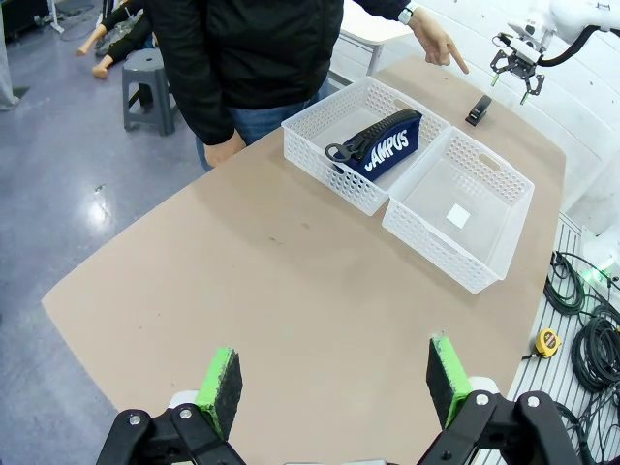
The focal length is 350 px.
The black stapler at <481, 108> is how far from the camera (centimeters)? 79.4
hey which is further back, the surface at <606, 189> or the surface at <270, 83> surface at <606, 189>
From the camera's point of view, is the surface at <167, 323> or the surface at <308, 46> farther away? surface at <308, 46>
